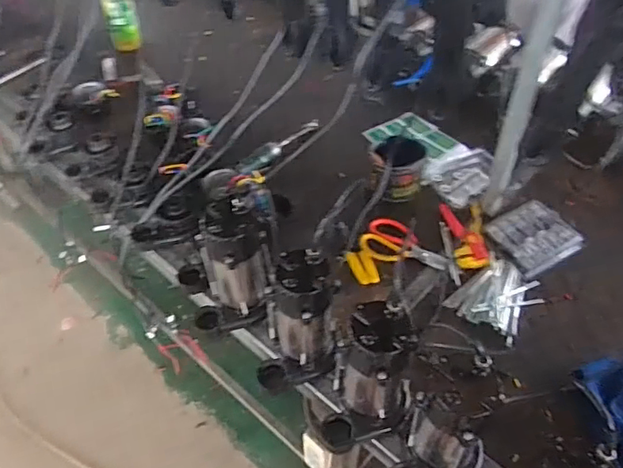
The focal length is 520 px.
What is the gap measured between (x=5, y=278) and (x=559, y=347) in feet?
6.239

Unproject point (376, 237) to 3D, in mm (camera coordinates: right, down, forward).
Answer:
(139, 8, 1120)

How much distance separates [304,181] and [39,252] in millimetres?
1237

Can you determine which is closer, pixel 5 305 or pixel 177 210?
pixel 177 210

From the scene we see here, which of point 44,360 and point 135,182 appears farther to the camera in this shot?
point 44,360

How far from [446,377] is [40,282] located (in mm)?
1747

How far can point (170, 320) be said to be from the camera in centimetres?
138.9

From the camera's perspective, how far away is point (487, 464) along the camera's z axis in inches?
32.66

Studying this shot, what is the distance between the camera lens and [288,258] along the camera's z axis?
2.574ft

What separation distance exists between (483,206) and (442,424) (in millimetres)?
614

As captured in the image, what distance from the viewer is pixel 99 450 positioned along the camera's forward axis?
1698 millimetres

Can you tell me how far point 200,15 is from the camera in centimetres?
155.2

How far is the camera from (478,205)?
1.188m

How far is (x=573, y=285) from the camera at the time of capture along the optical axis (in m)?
1.007

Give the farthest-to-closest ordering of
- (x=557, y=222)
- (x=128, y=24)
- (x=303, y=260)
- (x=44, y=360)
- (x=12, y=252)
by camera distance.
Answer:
(x=12, y=252), (x=44, y=360), (x=128, y=24), (x=557, y=222), (x=303, y=260)

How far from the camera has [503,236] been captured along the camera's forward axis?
1.092 metres

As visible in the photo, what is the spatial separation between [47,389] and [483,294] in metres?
1.461

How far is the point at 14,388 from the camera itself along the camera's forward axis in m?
1.706

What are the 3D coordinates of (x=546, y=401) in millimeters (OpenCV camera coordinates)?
(388, 277, 862)

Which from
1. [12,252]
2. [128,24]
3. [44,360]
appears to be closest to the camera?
[128,24]

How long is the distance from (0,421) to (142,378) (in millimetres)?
438

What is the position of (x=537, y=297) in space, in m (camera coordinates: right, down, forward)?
(0.440, 0.123, 1.016)

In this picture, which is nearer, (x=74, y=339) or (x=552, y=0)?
(x=552, y=0)
